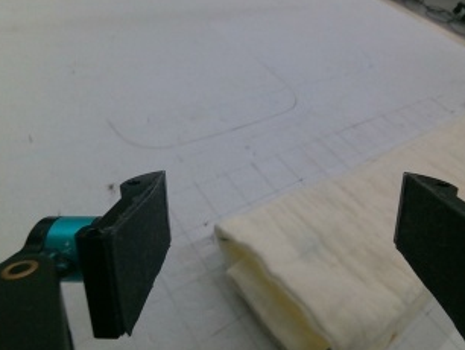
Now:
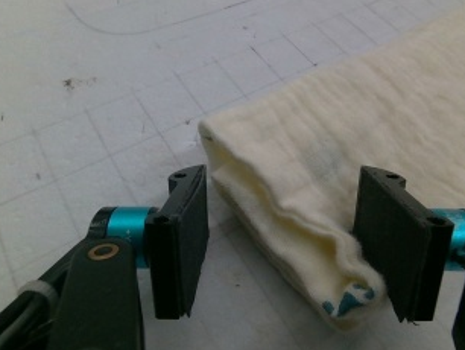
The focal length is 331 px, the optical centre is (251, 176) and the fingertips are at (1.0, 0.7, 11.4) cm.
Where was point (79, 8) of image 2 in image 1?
[118, 124]
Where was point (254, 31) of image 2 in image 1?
[254, 150]
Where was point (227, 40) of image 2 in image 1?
[233, 156]
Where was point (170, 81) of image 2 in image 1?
[191, 189]
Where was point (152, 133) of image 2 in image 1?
[179, 232]
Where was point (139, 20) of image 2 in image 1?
[165, 137]
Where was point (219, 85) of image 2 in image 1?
[229, 194]
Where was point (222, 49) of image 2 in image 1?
[230, 164]
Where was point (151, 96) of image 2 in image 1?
[176, 201]
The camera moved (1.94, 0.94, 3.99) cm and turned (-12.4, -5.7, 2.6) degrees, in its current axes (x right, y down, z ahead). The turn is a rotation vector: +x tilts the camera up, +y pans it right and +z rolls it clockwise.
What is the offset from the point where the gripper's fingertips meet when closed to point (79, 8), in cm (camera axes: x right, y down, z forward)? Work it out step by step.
Same point in image 1: (118, 124)
Lens distortion: small
With the camera's turn undone = (118, 124) rotated by (12.4, 5.7, -2.6) degrees = (145, 56)
Disparity in x = 145 − 79 = 66 px
Pixels from centre = 145 − 251 = -106 px
Depth = (focal length × move right − pixels from centre × move ahead) ÷ disparity = (331 × 1.94 − (-106) × 3.99) ÷ 66 = (642.14 − (-422.94)) ÷ 66 = 1065.08 ÷ 66 = 16.1 cm
Right of the camera = (x − centre x) × depth ÷ focal length = (79 − 251) × 16.1 ÷ 331 = -8.4 cm
Down from the camera = (y − centre y) × depth ÷ focal length = (8 − 176) × 16.1 ÷ 331 = -8.2 cm
From the fingertips = (right, down, depth) − fingertips = (-8.4, -8.2, 16.1) − (1.0, 0.7, 11.4) = (-9.4, -8.9, 4.7) cm
Is that point where the fingertips would close? no
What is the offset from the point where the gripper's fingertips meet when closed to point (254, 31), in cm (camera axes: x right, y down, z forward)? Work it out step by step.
Same point in image 1: (254, 150)
Lens distortion: small
With the camera's turn undone = (254, 150) rotated by (12.4, 5.7, -2.6) degrees = (285, 74)
Disparity in y = 74 − 31 = 43 px
Pixels from centre = 74 − 176 = -102 px
Depth = (focal length × move down − pixels from centre × move ahead) ÷ disparity = (331 × 0.94 − (-102) × 3.99) ÷ 43 = (311.14 − (-406.98)) ÷ 43 = 718.12 ÷ 43 = 16.7 cm
Right of the camera = (x − centre x) × depth ÷ focal length = (254 − 251) × 16.7 ÷ 331 = 0.2 cm
Down from the camera = (y − centre y) × depth ÷ focal length = (31 − 176) × 16.7 ÷ 331 = -7.3 cm
From the fingertips = (right, down, depth) − fingertips = (0.2, -7.3, 16.7) − (1.0, 0.7, 11.4) = (-0.8, -8.0, 5.3) cm
Is that point where the fingertips would close? no
